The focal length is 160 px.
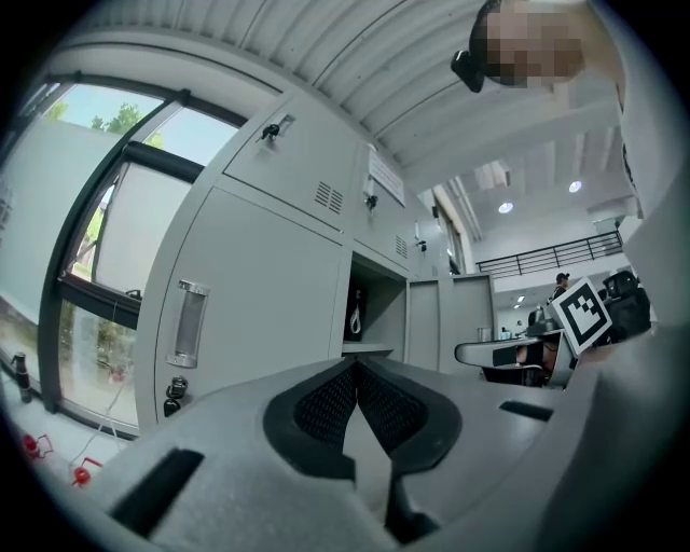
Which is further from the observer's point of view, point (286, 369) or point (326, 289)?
point (326, 289)

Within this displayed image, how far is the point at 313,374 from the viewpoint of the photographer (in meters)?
0.082

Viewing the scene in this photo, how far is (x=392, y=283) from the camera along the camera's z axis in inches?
22.16

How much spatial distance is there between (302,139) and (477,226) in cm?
633.8

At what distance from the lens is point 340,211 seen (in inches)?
14.20

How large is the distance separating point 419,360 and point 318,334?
33.2 centimetres

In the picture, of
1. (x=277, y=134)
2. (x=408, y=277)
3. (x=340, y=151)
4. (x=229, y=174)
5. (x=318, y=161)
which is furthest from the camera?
(x=408, y=277)

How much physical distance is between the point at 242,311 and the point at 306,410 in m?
0.196

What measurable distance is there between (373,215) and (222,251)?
1.246 ft

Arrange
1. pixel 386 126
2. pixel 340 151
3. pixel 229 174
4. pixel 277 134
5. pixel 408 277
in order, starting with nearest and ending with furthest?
1. pixel 229 174
2. pixel 277 134
3. pixel 340 151
4. pixel 408 277
5. pixel 386 126

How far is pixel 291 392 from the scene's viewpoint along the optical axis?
61 mm

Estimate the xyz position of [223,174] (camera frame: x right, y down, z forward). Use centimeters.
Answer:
(-20.4, -16.8, 20.3)

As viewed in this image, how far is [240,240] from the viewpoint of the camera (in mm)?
216

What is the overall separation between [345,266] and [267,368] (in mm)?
236

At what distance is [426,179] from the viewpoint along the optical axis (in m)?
1.442

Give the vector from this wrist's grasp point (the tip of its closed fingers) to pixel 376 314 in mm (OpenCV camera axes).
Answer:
(95, 85, 467)

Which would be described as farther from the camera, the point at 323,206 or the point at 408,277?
the point at 408,277

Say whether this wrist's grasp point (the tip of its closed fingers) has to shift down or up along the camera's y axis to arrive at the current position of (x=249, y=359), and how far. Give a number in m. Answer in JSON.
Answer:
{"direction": "down", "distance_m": 0.065}

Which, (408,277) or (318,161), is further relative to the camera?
(408,277)

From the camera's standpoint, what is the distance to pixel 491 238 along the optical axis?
14.762 feet

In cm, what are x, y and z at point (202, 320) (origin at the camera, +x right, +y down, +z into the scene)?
(-19.0, 5.8, 16.6)

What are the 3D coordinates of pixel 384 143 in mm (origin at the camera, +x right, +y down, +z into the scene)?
(366, -1349, 1371)

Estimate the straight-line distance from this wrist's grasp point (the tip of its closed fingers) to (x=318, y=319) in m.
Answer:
0.182

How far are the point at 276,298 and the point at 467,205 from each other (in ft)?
18.509

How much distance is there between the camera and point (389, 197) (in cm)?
53.5

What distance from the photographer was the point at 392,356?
1.588 feet

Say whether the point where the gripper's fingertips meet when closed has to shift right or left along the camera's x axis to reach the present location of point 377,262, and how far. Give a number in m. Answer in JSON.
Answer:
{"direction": "right", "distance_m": 0.070}
